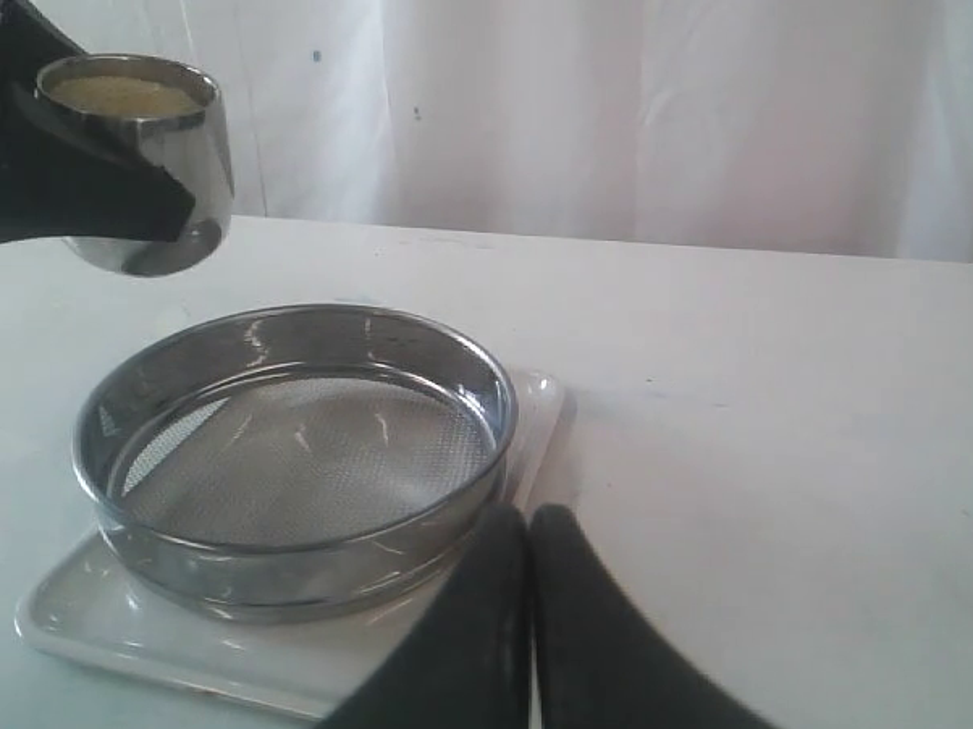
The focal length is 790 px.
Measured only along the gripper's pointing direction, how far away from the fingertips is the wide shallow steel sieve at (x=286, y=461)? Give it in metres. about 0.274 m
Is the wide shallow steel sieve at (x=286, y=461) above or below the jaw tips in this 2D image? above
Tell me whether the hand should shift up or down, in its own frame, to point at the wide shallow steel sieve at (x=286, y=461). down
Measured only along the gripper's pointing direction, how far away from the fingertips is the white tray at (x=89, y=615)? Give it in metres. about 0.179 m
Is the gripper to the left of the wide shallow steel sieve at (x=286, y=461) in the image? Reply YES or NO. NO
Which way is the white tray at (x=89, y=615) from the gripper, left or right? left
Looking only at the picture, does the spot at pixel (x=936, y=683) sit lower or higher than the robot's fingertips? lower
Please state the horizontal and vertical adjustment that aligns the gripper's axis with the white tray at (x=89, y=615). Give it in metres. 0.177 m to the left, then 0.146 m down
